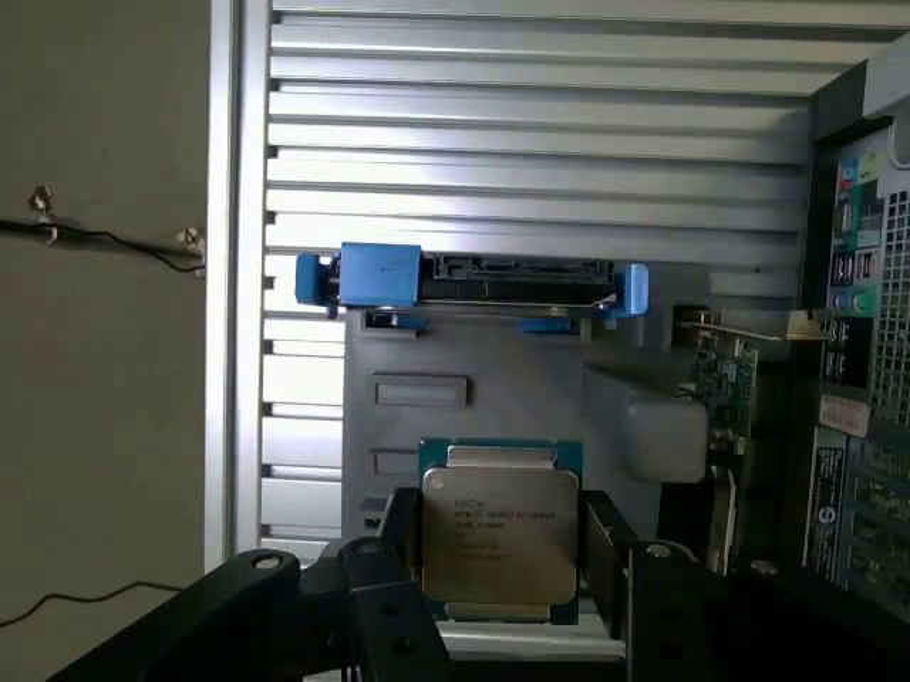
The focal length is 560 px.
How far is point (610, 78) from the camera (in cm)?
32.4
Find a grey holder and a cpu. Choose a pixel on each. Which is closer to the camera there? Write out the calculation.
Grey holder: at (469, 377), depth ≈ 33.2 cm
Cpu: at (498, 533), depth ≈ 13.6 cm
Compare the depths: 13.6 < 33.2
Answer: cpu
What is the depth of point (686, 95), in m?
0.323
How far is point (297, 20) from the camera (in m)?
0.330
